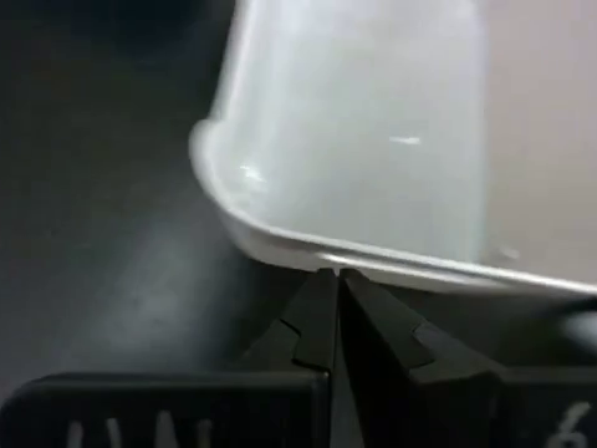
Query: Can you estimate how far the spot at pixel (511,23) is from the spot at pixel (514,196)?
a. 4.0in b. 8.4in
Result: a.
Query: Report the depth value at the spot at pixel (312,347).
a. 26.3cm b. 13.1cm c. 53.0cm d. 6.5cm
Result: d.
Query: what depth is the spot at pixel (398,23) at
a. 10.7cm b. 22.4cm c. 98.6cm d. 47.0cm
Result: b.
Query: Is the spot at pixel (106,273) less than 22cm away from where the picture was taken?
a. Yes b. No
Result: a.
